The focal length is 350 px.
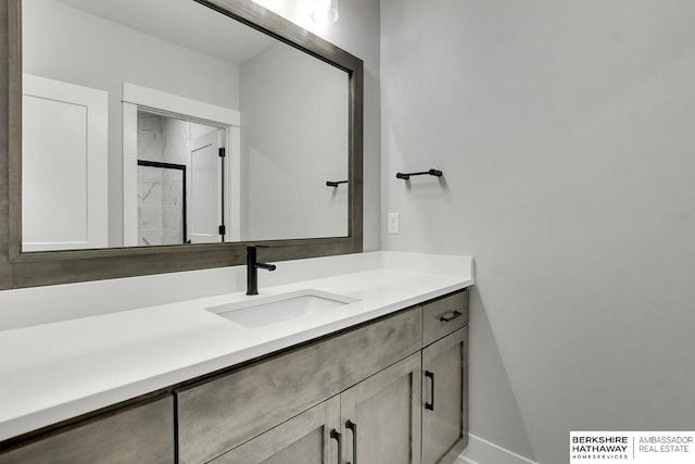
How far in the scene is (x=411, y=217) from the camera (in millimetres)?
1847

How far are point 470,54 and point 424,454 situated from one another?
1694mm

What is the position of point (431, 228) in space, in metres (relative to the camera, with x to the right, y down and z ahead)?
(0.42, -0.02, 1.76)

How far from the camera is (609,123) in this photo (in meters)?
1.28

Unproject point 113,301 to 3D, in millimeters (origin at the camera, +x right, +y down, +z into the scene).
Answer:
(-681, 202, 1032)

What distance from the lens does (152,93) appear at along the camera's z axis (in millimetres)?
1134

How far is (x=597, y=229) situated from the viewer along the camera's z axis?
1311mm

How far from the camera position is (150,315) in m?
1.01

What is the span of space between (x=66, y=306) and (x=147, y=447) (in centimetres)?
55

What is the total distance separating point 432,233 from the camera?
1.76 metres

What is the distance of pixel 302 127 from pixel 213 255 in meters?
0.72

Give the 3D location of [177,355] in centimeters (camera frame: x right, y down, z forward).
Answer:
(-34, 24, 70)

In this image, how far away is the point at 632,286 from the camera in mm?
1247

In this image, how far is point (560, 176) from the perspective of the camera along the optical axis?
1.39 meters

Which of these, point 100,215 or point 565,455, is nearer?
point 100,215

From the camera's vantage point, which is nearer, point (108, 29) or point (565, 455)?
point (108, 29)

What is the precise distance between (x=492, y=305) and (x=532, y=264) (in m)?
0.26

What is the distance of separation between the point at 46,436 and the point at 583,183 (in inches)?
64.5

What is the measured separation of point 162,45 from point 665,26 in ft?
5.42

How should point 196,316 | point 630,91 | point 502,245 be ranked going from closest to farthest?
point 196,316
point 630,91
point 502,245

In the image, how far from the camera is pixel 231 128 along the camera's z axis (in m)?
1.34

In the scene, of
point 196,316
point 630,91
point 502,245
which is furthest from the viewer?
point 502,245

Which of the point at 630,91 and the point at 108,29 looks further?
the point at 630,91
